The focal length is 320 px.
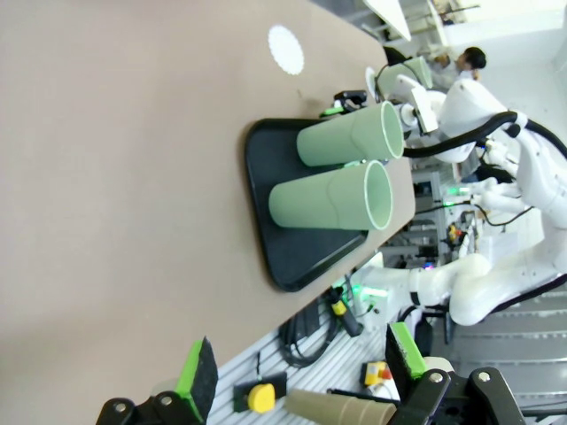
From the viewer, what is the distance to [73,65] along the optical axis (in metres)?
0.251

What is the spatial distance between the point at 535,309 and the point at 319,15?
465.5 centimetres

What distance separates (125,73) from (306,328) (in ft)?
2.122

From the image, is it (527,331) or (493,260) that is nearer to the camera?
(493,260)

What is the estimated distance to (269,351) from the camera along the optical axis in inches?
25.97

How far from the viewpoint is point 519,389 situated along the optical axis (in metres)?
2.386

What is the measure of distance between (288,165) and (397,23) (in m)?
1.141

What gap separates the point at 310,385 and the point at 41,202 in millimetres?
753

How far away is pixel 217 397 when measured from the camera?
54.0 cm

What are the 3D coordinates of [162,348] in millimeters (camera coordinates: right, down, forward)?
(-133, 145, 319)

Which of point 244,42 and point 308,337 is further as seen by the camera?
point 308,337

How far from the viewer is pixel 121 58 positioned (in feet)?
0.967

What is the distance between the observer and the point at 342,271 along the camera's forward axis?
0.615m

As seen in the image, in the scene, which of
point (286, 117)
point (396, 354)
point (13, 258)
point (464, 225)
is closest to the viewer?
point (396, 354)

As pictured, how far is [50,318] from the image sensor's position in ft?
0.753

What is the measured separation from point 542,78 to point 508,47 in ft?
3.260

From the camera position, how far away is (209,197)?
0.388 m

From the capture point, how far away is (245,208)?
43.3 centimetres

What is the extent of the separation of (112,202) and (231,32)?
309mm

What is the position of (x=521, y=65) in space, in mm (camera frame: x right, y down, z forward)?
(3418, -2174, 3345)

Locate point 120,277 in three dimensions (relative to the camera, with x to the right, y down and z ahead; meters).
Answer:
(-0.163, 0.060, 0.291)

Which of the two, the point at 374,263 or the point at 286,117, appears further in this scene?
the point at 374,263

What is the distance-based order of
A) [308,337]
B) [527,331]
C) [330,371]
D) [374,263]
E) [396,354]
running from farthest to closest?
[527,331]
[374,263]
[330,371]
[308,337]
[396,354]
